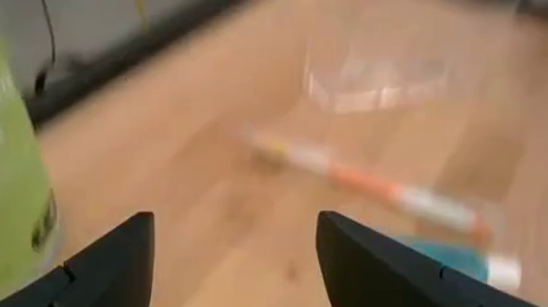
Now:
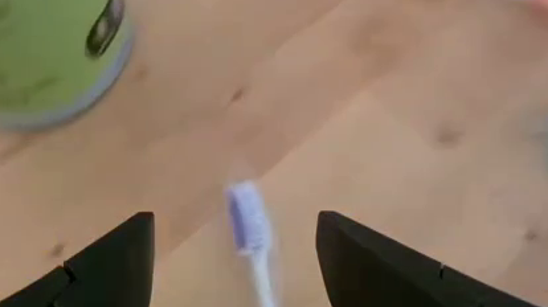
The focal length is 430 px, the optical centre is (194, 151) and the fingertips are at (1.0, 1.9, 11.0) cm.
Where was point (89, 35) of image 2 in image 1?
[34, 233]
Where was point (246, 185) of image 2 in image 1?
out of view
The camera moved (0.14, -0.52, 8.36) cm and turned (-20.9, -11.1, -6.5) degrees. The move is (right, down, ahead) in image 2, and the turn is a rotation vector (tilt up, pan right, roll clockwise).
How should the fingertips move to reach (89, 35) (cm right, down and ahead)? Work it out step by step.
Match in image 1: (34, 233)
Lens distortion: small
With the camera's turn undone = (34, 233) rotated by (20.9, 11.1, 6.5) degrees = (125, 61)
Parallax in x = 125 − 89 = 36 px
Pixels from centre = 125 − 194 = -69 px
Depth = (focal length × move right − pixels from centre × move ahead) / parallax = (430 × 0.14 − (-69) × 8.36) / 36 = (60.2 − (-576.84)) / 36 = 637.04 / 36 = 17.7 cm
Right of the camera = (x − centre x) × depth / focal length = (89 − 194) × 17.7 / 430 = -4.3 cm
Down from the camera = (y − centre y) × depth / focal length = (35 − 151) × 17.7 / 430 = -4.8 cm
From the fingertips = (right, down, depth) − fingertips = (-4.3, -4.8, 17.7) − (1.0, 1.9, 11.0) = (-5.3, -6.7, 6.7) cm
Between the fingers? no
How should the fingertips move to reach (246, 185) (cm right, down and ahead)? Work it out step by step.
Match in image 1: out of view, so can't triangulate
Depth ≈ 18.5 cm
Right of the camera = (x − centre x) × depth / focal length = (246 − 194) × 18.5 / 430 = 2.2 cm
Down from the camera = (y − centre y) × depth / focal length = (185 − 151) × 18.5 / 430 = 1.5 cm
From the fingertips = (right, down, depth) − fingertips = (2.2, 1.5, 18.5) − (1.0, 1.9, 11.0) = (1.2, -0.4, 7.5) cm
Between the fingers? no
